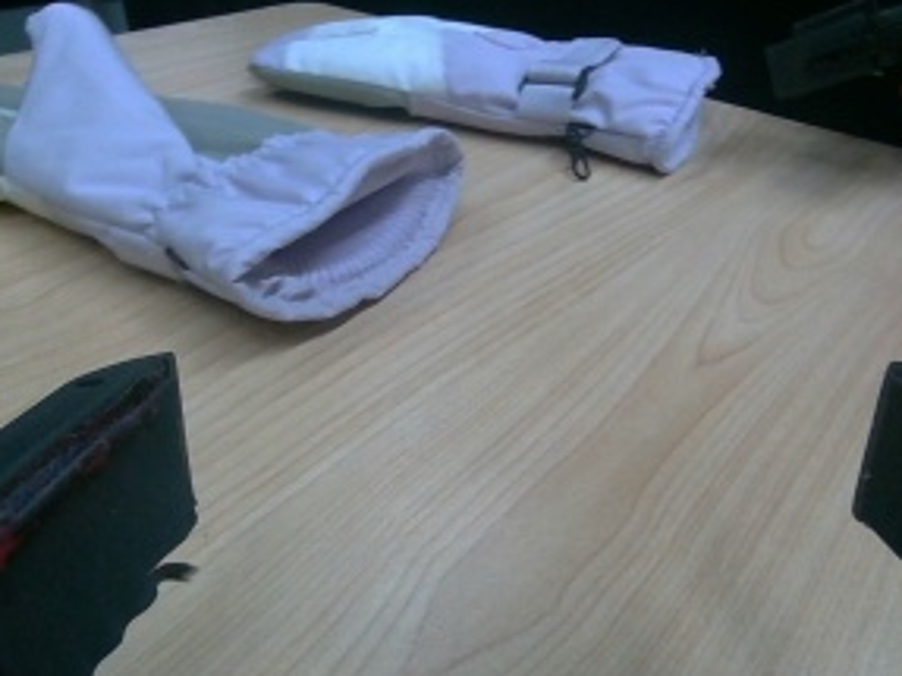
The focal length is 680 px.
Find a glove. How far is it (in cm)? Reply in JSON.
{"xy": [608, 95], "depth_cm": 31.0}
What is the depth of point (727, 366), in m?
0.208
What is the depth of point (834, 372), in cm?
20.7
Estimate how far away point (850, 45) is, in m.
0.282
